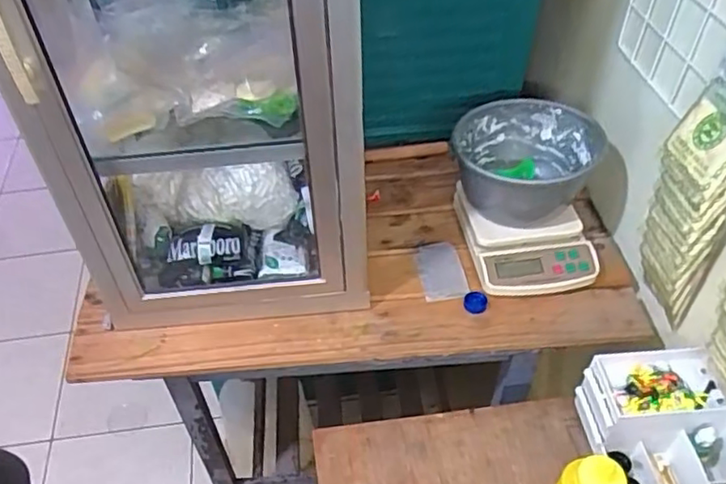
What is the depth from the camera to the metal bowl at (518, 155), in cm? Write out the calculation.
Edge pixels: (449, 148), (607, 148)
Actual size across the view: about 22.6 cm
Size in pixels = 607 - 449 = 158 px
Focal length: about 620 px
Depth = focal length * actual size / size in pixels = 620 * 22.6 / 158 = 88.7 cm
